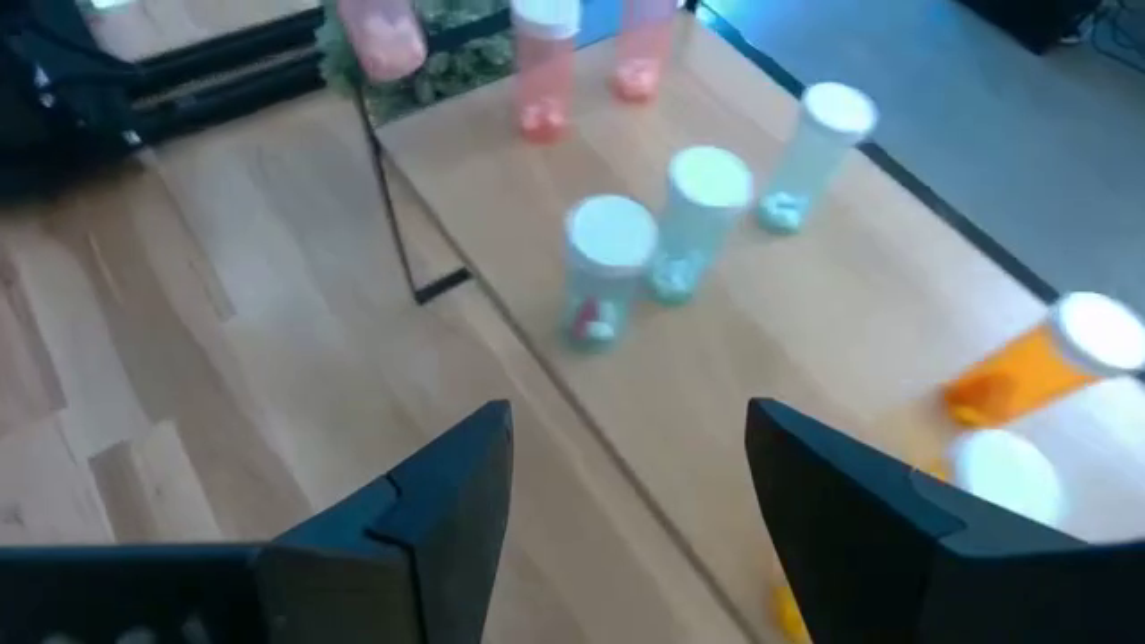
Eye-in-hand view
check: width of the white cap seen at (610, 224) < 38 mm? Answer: yep
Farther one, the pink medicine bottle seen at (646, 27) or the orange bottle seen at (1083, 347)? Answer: pink medicine bottle
